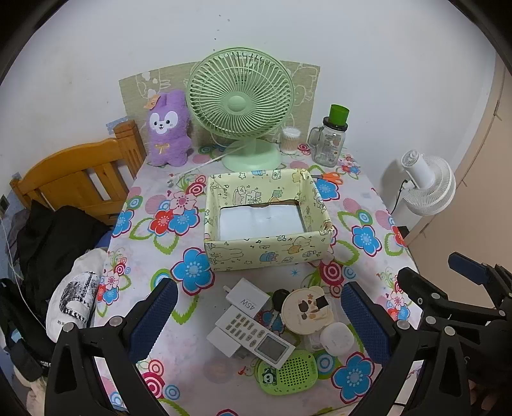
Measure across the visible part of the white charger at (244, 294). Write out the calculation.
True size ≈ 4.6 cm
Endpoints: (236, 307), (252, 283)
Size in the image = √((252 - 236)² + (307 - 283)²) = 29 px
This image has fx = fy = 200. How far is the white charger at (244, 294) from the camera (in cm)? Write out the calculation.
Distance = focal length · true size / size in the image = 200 · 4.6 / 29 = 31.7 cm
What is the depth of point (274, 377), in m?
0.229
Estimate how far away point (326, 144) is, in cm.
49.6
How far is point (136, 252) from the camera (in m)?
0.354
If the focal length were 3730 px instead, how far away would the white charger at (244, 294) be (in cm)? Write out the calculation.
Distance = focal length · true size / size in the image = 3730 · 4.6 / 29 = 591.7 cm
